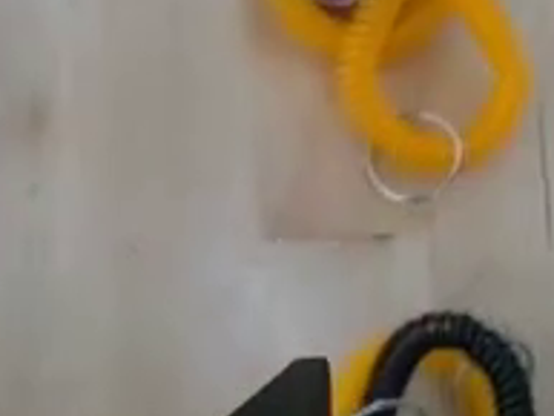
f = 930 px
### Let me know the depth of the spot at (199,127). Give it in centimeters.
23.7

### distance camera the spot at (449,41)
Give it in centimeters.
24.9

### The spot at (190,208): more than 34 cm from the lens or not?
No

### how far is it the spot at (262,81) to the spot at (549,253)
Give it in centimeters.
8.8

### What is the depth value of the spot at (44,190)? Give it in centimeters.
22.9

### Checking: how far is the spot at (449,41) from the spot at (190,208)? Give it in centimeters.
8.3

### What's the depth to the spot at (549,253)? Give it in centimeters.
24.3

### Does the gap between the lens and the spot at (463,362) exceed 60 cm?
No

